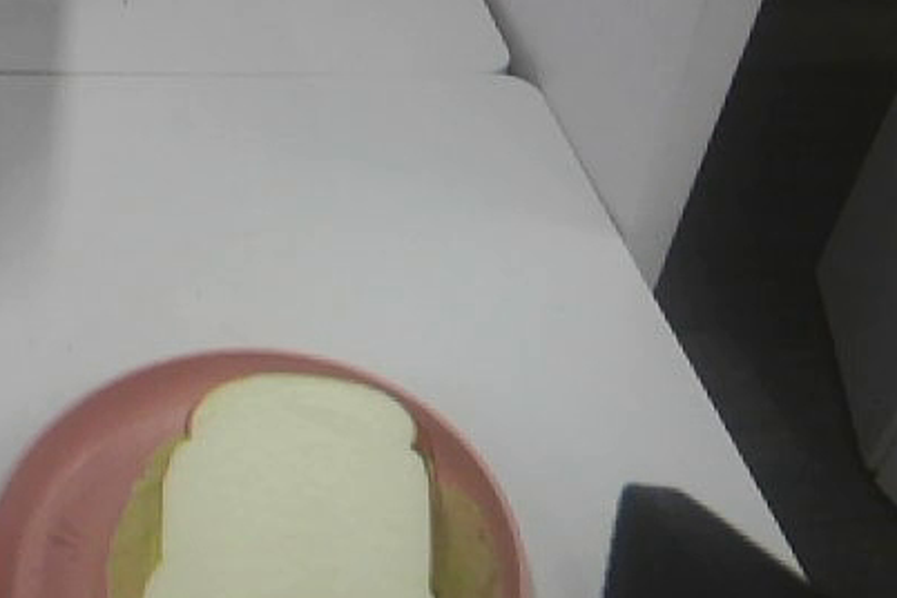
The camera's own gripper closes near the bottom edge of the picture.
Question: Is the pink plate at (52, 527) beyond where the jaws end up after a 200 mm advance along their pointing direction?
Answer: yes

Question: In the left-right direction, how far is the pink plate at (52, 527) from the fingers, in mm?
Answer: left 92

